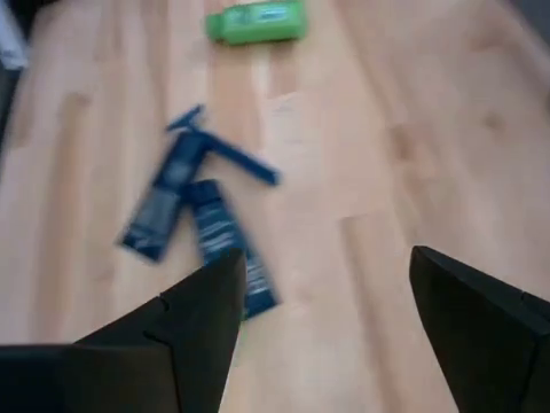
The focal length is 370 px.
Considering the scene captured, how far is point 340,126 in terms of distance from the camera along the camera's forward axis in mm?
297

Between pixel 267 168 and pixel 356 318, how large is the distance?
0.424ft

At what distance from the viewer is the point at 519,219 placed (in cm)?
22.7

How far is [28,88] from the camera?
444 mm

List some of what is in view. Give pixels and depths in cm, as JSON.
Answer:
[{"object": "razor", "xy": [205, 150], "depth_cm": 31.1}]

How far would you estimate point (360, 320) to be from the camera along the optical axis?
9.12 inches

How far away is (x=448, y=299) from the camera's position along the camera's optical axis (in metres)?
0.08

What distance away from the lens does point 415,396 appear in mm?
206

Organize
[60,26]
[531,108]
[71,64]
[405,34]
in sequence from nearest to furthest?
1. [531,108]
2. [405,34]
3. [71,64]
4. [60,26]

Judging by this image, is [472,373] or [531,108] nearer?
[472,373]

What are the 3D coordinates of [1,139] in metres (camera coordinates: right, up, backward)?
(-0.291, 0.072, -0.416)

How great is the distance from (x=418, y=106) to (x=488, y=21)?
0.339ft

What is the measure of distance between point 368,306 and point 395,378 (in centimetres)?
4.3

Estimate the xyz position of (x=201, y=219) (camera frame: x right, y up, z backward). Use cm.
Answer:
(-5.2, -0.9, -27.0)

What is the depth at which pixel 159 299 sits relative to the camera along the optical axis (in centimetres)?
7.4

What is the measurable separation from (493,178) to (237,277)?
22.0 centimetres

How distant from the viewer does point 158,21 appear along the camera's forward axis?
0.43 m

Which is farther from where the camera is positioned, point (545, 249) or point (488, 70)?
point (488, 70)
